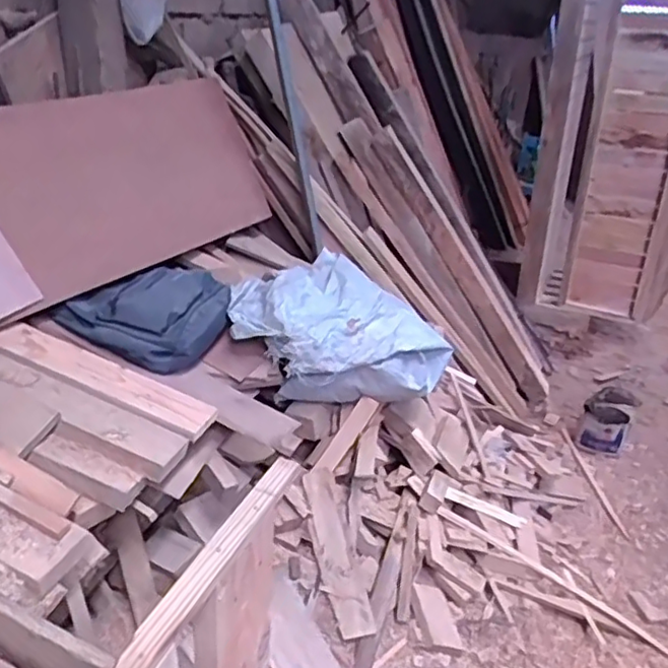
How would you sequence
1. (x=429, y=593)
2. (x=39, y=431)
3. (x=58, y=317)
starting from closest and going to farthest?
(x=39, y=431) → (x=58, y=317) → (x=429, y=593)

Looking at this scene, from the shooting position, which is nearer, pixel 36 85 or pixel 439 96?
pixel 36 85

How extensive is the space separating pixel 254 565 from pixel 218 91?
4.631ft

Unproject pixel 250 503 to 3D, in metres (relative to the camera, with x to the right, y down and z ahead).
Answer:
(-0.070, 0.142, 0.540)

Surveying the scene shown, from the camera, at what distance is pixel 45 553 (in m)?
0.95

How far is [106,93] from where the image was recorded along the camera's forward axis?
1.50m

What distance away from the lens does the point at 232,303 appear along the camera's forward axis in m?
1.50

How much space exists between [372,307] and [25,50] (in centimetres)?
96.8

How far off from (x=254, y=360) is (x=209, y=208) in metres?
0.50

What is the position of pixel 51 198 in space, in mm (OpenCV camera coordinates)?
(-653, -313, 1483)

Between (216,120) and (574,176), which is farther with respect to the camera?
(574,176)

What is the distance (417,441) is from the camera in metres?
1.83

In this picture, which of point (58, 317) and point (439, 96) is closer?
point (58, 317)

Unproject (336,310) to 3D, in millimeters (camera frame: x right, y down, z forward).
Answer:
(6, -59, 1588)

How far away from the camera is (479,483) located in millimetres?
1880

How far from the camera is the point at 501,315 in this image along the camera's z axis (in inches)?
104.85

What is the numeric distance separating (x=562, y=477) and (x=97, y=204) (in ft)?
5.67

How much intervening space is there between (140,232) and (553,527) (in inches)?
61.22

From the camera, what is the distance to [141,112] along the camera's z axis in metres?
1.55

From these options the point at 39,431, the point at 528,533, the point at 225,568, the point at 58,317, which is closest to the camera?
the point at 225,568

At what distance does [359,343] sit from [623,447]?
1501 millimetres

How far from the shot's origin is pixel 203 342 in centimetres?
140.3

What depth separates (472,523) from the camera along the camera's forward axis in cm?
173.8
